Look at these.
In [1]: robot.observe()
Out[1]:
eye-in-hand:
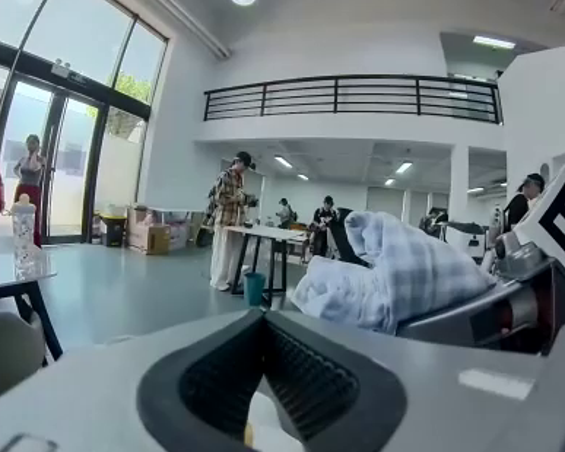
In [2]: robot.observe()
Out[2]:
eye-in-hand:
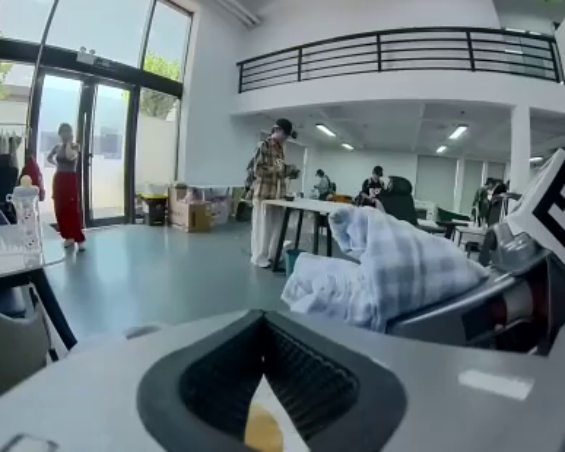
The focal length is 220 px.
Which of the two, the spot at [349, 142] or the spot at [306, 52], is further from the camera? spot at [349, 142]
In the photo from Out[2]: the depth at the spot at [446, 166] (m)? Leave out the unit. 6.04
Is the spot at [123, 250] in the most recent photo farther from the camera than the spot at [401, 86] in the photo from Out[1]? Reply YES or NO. NO
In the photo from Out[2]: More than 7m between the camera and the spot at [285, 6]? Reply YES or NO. NO
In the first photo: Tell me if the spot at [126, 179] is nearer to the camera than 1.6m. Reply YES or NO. NO
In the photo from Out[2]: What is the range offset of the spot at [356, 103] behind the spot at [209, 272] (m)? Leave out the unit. 1.11
